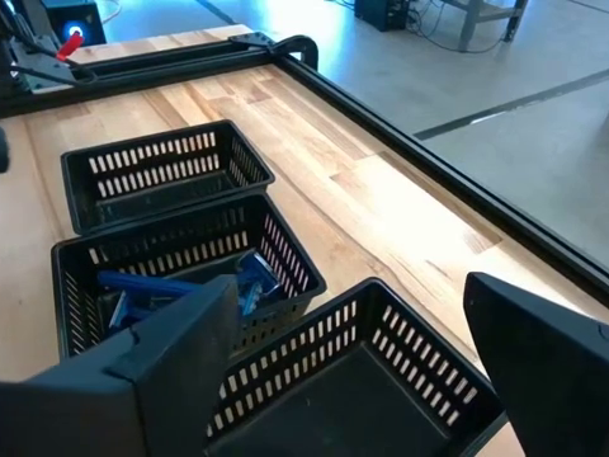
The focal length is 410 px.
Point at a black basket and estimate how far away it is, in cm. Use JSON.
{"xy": [138, 177], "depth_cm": 39.3}
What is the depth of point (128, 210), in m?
0.380
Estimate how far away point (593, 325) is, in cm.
7.4
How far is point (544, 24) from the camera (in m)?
3.697
